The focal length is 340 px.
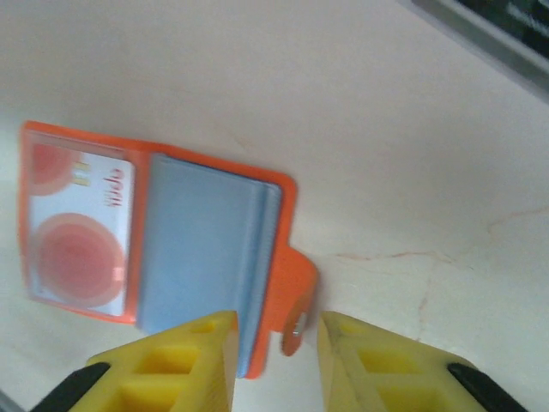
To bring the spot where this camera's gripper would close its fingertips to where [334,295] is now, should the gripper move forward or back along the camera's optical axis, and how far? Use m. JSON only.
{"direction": "forward", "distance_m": 0.045}

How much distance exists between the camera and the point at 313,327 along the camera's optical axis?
14.6 centimetres

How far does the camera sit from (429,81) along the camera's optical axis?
0.11m

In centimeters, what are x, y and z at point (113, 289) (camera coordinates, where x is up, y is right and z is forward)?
(-4.4, -8.4, 17.8)

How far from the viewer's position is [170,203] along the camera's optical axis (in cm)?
16.2

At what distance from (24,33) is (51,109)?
48 mm

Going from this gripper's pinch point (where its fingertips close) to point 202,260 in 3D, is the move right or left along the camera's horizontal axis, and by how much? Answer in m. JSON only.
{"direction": "left", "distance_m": 0.035}

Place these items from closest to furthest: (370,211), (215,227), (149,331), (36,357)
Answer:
(370,211) → (215,227) → (149,331) → (36,357)

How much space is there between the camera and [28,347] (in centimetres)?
25.7

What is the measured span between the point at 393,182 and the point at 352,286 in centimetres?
4.4

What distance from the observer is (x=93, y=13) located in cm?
17.4

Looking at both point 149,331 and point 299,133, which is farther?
point 149,331

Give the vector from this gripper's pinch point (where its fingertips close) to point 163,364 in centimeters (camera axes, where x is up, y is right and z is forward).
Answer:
(-0.1, -2.5, -2.0)

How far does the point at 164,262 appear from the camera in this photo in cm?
16.8

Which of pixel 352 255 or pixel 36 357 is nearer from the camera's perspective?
pixel 352 255

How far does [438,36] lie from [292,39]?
0.05m

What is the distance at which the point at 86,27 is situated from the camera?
178mm

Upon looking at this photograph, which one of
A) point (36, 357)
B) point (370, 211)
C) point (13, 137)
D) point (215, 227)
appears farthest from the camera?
point (36, 357)

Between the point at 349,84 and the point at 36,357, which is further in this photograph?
the point at 36,357

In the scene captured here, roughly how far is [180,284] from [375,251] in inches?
3.74

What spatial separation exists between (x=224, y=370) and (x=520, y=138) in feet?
0.36

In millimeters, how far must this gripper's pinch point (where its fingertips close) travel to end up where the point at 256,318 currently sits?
62

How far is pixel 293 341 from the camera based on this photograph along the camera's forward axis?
14.9 cm

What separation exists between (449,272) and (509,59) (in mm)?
70

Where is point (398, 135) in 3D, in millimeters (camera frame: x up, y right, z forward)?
(25, 45, 119)

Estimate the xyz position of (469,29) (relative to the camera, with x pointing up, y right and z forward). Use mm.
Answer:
(54, 60, 102)

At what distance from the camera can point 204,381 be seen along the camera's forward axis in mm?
59
